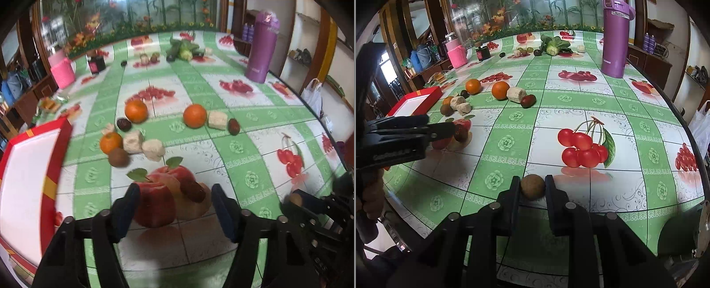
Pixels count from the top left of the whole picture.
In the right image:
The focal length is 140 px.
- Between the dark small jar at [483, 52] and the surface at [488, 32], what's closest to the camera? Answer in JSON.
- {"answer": "dark small jar at [483, 52]"}
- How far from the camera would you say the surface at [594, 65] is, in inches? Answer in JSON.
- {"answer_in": 12.0}
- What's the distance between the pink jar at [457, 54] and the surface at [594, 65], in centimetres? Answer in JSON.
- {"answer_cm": 55.5}
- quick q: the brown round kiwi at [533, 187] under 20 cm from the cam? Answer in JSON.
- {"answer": true}
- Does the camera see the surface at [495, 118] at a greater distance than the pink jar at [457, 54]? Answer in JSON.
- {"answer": false}
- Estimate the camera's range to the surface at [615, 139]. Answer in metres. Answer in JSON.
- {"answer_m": 0.144}
